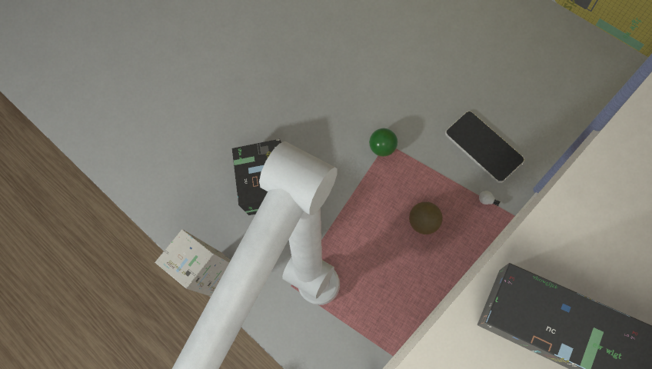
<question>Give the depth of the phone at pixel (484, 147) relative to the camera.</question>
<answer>~1056 mm</answer>
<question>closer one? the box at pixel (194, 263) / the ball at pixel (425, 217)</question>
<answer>the box</answer>
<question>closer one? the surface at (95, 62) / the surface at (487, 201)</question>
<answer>the surface at (487, 201)</answer>
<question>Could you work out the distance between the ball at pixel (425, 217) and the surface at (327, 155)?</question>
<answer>~249 mm</answer>
